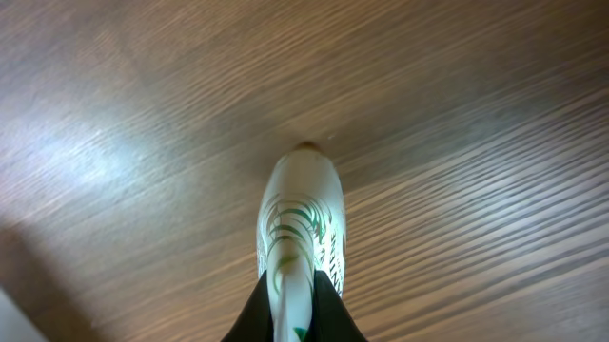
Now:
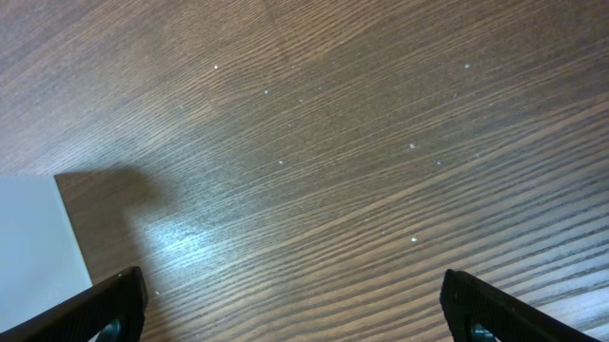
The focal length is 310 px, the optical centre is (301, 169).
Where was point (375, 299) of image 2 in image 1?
hidden
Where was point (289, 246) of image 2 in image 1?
[198, 282]
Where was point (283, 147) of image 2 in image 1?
[178, 206]
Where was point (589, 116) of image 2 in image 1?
[421, 179]
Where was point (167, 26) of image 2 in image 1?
[30, 85]
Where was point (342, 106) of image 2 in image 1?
[225, 171]
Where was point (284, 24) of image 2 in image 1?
[159, 90]
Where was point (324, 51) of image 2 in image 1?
[202, 119]
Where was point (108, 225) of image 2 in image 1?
[27, 276]
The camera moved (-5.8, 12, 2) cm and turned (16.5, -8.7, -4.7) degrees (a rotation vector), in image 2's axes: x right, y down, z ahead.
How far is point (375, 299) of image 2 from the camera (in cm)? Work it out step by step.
In image 1: hidden, so can't triangulate
Depth by eye ≈ 22.7 cm
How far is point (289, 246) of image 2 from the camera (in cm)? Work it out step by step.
In image 1: (198, 282)
Lens distortion: small
Corrected for the turn = (198, 282) rotated by (-16.5, 8.7, 4.7) degrees = (223, 382)
Disparity in y = 382 - 246 = 136 px
Pixels from centre = 382 - 169 = 213 px
Depth = (focal length * move down - pixels from centre * move ahead) / disparity = (310 * 12 - 213 * 2) / 136 = (3720 - 426) / 136 = 3294 / 136 = 24.2 cm
